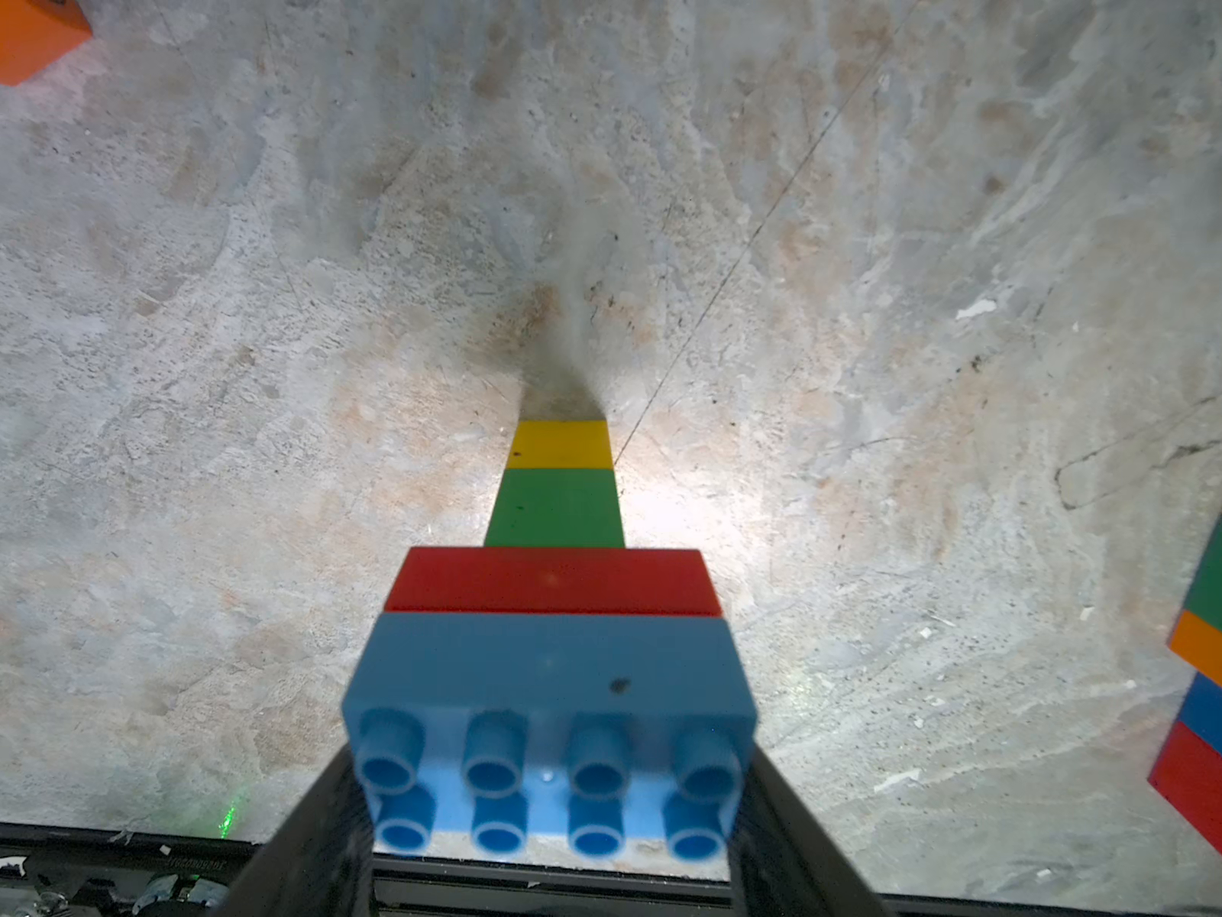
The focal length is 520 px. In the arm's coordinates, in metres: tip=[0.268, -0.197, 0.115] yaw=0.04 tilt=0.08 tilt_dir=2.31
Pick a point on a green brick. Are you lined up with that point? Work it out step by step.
Green brick: pixel (556, 507)
Where the gripper would land: (550, 760)
Offset right in the image ≈ -0.001 m
Offset up in the image ≈ 0.021 m
Image right, in the arm's axes = (cos(yaw), sin(yaw)) = (cos(0.04), sin(0.04)) = (0.999, 0.040)
Image up, in the arm's axes = (-sin(yaw), cos(yaw)) = (-0.040, 0.999)
Move = offset right * image right + offset up * image up = -0.001 * (0.999, 0.040) + 0.021 * (-0.040, 0.999) = (-0.002, 0.021) m
Goal = tip + move = (0.268, -0.197) + (-0.002, 0.021) = (0.266, -0.176) m
Length of the move = sqrt((-0.002)^2 + 0.021^2) = 0.021 m
Lined up (within 0.02 m)? 0.021 >= 0.02, so no
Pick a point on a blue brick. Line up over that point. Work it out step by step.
Blue brick: pixel (567, 708)
Where the gripper would land: (550, 760)
Offset right in the image ≈ 0.003 m
Offset up in the image ≈ 0.024 m
Image right, in the arm's axes = (cos(yaw), sin(yaw)) = (cos(0.04), sin(0.04)) = (0.999, 0.040)
Image up, in the arm's axes = (-sin(yaw), cos(yaw)) = (-0.040, 0.999)
Move = offset right * image right + offset up * image up = 0.003 * (0.999, 0.040) + 0.024 * (-0.040, 0.999) = (0.002, 0.024) m
Goal = tip + move = (0.268, -0.197) + (0.002, 0.024) = (0.270, -0.173) m
Length of the move = sqrt(0.002^2 + 0.024^2) = 0.024 m
Lined up to begin with (within 0.02 m)? 0.024 >= 0.02, so no
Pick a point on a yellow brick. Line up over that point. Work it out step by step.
Yellow brick: pixel (551, 444)
Where the gripper would land: (550, 760)
Offset right in the image ≈ -0.004 m
Offset up in the image ≈ 0.025 m
Image right, in the arm's axes = (cos(yaw), sin(yaw)) = (cos(0.04), sin(0.04)) = (0.999, 0.040)
Image up, in the arm's axes = (-sin(yaw), cos(yaw)) = (-0.040, 0.999)
Move = offset right * image right + offset up * image up = -0.004 * (0.999, 0.040) + 0.025 * (-0.040, 0.999) = (-0.005, 0.025) m
Goal = tip + move = (0.268, -0.197) + (-0.005, 0.025) = (0.263, -0.172) m
Length of the move = sqrt((-0.005)^2 + 0.025^2) = 0.025 m
Lined up to begin with (within 0.02 m)? 0.025 >= 0.02, so no
